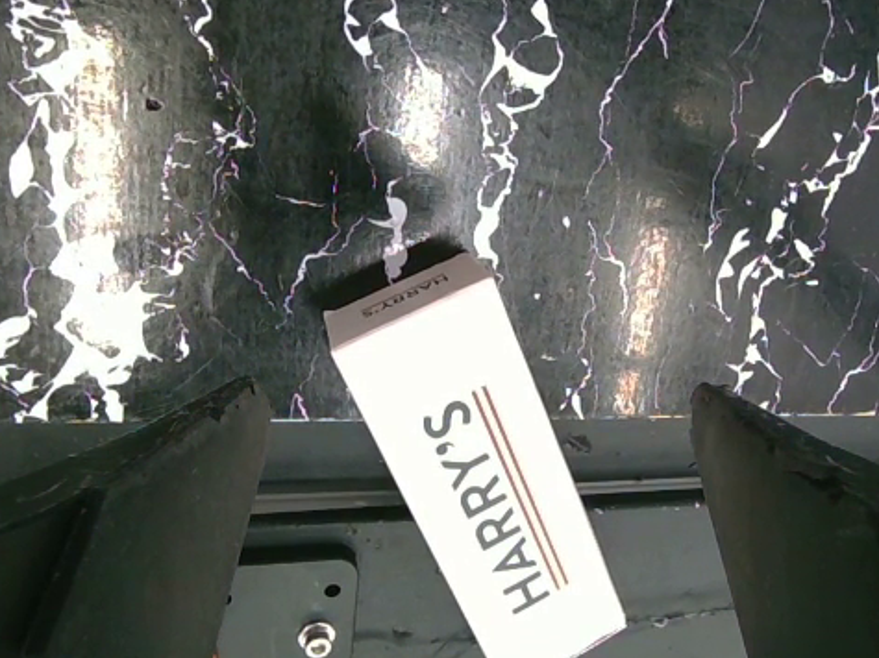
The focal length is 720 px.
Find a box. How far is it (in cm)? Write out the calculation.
Pixel: (426, 353)
Edge pixels: (410, 506), (556, 442)
Span in the image = √((556 − 410)² + (506 − 442)²) = 159 px
Actual span ≈ 5.6 cm
Depth = focal length × actual span / span in the image = 720 × 5.6 / 159 = 25.4 cm
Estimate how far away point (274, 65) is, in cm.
22.3
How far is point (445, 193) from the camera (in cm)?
25.2
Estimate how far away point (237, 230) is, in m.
0.236
